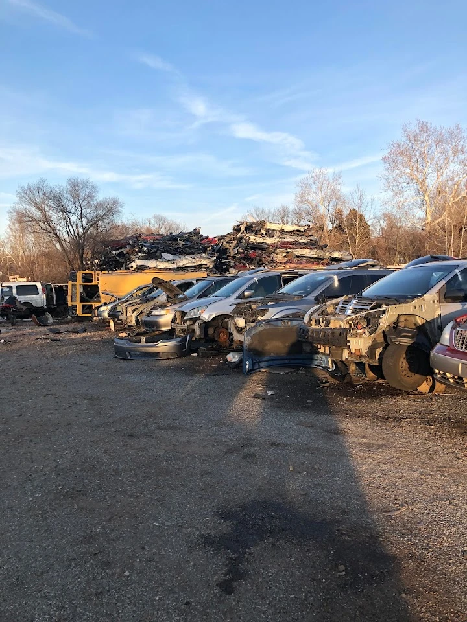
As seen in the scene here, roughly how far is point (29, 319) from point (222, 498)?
66.6ft

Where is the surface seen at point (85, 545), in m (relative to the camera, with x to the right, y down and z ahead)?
(-0.97, 1.54, 2.93)

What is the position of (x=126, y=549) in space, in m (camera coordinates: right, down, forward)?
(-0.69, 1.54, 2.88)

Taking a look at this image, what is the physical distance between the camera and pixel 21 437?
16.4 feet

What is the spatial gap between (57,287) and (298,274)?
16.7m

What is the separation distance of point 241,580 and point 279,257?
18.0 meters

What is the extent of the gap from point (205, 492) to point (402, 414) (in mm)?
3003

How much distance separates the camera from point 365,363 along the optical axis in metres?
6.41

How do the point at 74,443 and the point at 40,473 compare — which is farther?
the point at 74,443

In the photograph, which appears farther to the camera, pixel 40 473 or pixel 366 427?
pixel 366 427

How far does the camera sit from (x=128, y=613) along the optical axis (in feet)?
7.66

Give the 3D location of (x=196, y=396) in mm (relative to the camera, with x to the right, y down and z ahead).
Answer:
(-548, 1263, 6562)

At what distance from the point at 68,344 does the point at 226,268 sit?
9230 mm

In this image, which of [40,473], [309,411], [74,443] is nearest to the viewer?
[40,473]

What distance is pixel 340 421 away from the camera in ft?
17.4

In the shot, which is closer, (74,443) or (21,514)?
(21,514)

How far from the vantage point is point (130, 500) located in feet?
11.5

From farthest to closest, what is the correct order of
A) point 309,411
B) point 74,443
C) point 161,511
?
point 309,411
point 74,443
point 161,511

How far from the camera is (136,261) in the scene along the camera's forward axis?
2111cm

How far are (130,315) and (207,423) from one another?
9.35 meters

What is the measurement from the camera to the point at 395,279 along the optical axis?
7.36 metres

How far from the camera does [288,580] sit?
2.54m

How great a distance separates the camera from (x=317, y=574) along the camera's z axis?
2594mm
